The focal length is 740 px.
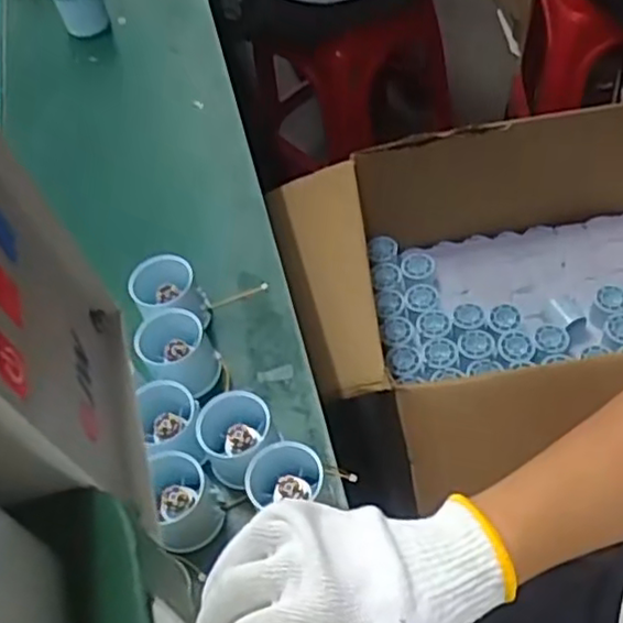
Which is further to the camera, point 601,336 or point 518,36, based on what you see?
point 518,36

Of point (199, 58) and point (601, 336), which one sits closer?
point (199, 58)

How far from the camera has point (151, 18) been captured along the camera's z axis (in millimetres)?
966

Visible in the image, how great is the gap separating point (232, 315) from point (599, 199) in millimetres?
974

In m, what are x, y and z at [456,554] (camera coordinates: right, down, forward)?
(0.080, 0.134, 0.397)

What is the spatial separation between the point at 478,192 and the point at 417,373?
40.9cm

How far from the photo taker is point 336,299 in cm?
108.5

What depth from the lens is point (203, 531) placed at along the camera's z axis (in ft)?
1.676

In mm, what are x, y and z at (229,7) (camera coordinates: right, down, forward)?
(-155, -579, 1457)

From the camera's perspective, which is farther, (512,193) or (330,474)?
(512,193)

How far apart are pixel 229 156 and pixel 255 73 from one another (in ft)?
3.458

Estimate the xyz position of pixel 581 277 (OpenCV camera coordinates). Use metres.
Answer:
(0.481, -0.060, 1.292)

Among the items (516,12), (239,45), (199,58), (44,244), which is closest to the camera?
(44,244)

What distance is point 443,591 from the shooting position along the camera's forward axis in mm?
386

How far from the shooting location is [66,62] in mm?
922

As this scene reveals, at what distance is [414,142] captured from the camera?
3.895 ft

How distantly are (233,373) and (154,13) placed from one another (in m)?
0.581

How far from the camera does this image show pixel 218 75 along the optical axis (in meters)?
0.860

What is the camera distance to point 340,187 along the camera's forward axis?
3.875 ft

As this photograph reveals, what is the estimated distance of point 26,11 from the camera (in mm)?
1022

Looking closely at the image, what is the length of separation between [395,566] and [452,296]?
0.931 m

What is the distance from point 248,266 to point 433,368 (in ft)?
1.838

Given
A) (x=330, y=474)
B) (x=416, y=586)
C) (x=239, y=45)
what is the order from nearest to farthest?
1. (x=416, y=586)
2. (x=330, y=474)
3. (x=239, y=45)
